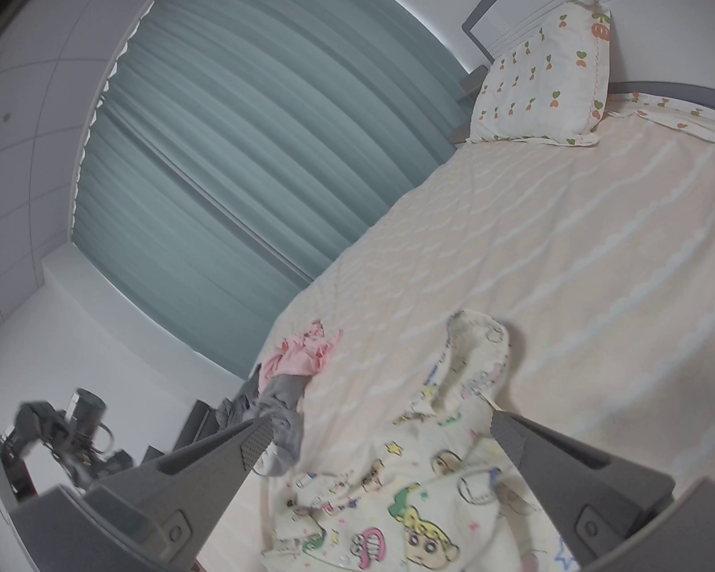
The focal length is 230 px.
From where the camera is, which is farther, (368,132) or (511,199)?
(368,132)

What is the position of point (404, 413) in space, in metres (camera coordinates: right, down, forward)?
(0.061, 0.168, 0.276)

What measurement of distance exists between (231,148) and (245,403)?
57.90 inches

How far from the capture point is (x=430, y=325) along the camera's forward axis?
35.8 centimetres

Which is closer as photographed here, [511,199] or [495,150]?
[511,199]

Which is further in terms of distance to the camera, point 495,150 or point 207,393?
point 207,393

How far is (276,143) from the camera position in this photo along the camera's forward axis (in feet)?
4.172

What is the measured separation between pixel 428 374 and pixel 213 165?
174.7cm

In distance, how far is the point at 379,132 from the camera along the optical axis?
4.009ft

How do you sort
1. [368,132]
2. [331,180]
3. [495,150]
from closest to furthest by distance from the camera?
[495,150] < [368,132] < [331,180]

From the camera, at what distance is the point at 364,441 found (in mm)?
295

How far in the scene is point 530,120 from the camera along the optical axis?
43.1 centimetres

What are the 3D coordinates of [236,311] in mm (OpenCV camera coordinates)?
(-1087, 215, 1955)

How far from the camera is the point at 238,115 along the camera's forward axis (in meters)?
1.177

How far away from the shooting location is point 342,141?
4.131 ft

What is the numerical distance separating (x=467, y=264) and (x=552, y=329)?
0.210 metres

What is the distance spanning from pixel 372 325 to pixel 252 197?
4.498 feet

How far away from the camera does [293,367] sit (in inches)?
21.79

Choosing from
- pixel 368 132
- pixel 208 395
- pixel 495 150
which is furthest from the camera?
pixel 208 395

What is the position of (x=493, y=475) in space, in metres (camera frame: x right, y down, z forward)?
(0.082, 0.115, 0.100)

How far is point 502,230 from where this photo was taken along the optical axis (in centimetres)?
36.7

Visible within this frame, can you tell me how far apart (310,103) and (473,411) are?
5.150 ft

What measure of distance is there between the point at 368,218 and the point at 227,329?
1688 mm
